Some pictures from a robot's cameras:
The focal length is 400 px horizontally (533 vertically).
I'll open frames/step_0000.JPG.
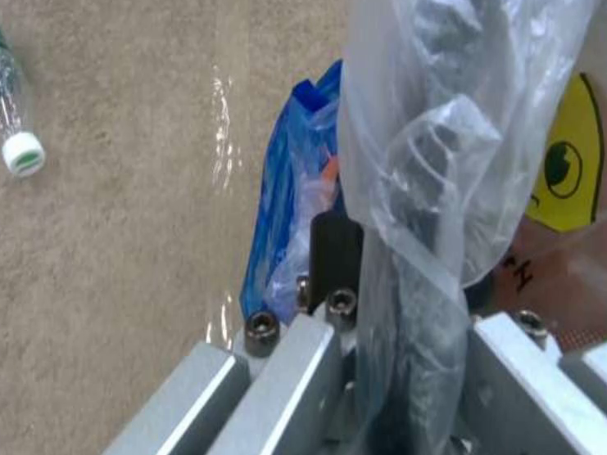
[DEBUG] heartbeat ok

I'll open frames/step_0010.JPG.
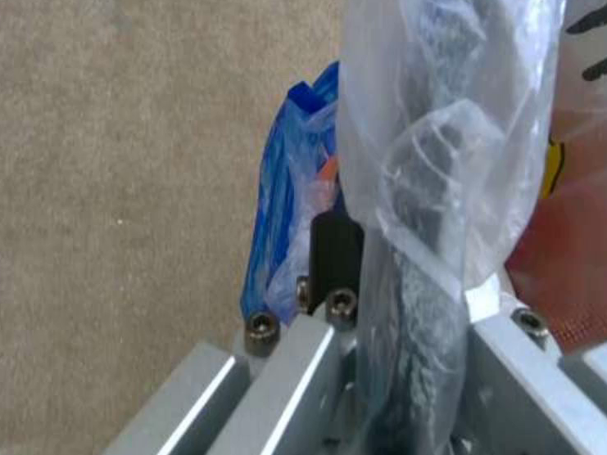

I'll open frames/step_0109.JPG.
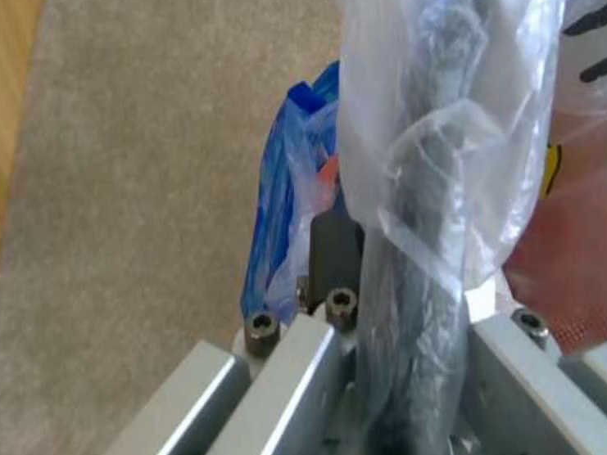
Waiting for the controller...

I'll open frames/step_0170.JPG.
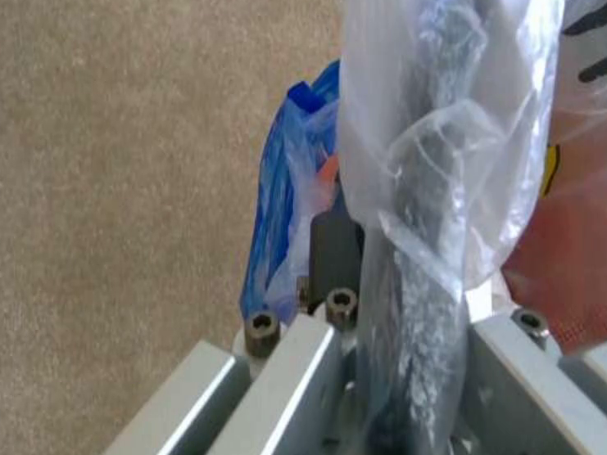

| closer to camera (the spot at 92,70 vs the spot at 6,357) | The spot at 6,357. |
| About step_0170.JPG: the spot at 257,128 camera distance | 585 millimeters. |
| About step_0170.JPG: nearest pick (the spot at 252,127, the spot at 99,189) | The spot at 99,189. |
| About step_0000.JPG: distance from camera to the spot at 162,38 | 475 millimeters. |
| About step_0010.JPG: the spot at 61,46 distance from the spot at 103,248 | 212 millimeters. |
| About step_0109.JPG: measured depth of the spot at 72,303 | 427 millimeters. |
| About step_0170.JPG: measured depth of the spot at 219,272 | 510 millimeters. |
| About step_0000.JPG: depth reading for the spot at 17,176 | 417 millimeters. |
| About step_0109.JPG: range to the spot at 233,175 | 519 millimeters. |
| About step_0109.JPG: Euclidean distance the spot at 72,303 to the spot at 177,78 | 245 millimeters. |
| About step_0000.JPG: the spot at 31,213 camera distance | 407 millimeters. |
